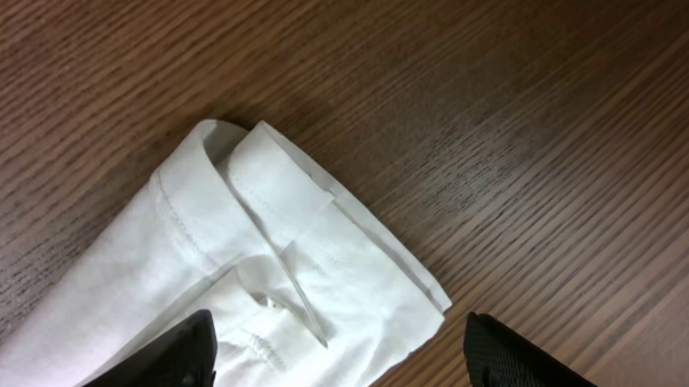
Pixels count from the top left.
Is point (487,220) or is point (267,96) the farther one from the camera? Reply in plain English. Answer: Point (487,220) lies farther out.
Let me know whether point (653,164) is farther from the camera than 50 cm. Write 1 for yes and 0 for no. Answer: 0
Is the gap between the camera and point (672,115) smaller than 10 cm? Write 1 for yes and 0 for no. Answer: 0
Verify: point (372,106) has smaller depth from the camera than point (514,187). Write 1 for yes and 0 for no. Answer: 1
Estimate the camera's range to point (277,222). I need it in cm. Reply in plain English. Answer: Maybe 15.1 cm.
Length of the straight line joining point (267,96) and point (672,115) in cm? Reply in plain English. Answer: That's roughly 22.4 cm.
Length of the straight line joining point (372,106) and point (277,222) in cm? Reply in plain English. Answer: About 6.5 cm, straight-line.
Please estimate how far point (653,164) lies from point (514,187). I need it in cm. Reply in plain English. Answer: Somewhere around 9.4 cm.
